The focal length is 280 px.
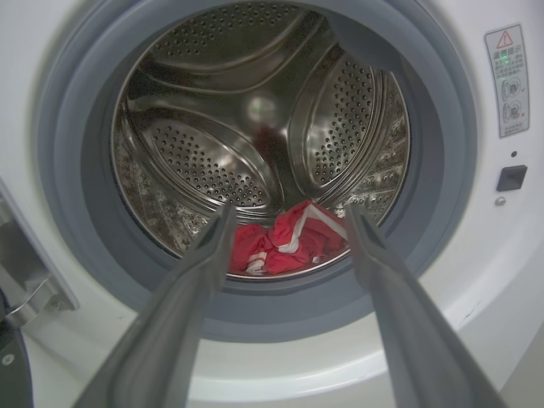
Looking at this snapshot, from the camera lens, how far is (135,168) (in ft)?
1.789

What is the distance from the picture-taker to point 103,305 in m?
0.276

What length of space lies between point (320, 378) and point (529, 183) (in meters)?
0.308

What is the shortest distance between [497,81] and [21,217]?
0.369m

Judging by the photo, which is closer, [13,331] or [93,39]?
[93,39]

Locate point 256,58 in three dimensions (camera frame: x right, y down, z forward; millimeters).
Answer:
(-29, -266, 505)

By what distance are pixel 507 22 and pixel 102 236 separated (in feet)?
1.118

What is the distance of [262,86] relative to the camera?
0.538 metres

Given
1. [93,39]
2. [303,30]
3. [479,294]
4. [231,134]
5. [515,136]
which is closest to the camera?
[93,39]

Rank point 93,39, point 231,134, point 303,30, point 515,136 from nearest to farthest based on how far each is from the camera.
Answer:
point 93,39 → point 515,136 → point 303,30 → point 231,134

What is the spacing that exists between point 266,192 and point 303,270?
1.006 feet

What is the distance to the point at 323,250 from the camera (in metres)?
0.444

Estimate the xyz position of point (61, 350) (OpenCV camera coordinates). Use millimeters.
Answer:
(-206, 143, 282)

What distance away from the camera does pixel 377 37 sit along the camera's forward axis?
0.643 feet

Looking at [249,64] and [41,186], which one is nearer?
[41,186]

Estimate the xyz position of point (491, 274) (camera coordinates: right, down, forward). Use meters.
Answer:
(0.226, 0.073, 0.268)

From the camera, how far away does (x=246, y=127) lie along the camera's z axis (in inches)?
22.75

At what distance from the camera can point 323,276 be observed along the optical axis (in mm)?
358

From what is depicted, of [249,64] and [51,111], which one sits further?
[249,64]

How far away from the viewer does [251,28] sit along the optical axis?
1.555 ft

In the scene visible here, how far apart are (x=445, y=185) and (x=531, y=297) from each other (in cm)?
18.5

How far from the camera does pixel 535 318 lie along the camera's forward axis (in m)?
0.296

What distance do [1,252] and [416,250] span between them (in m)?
0.354
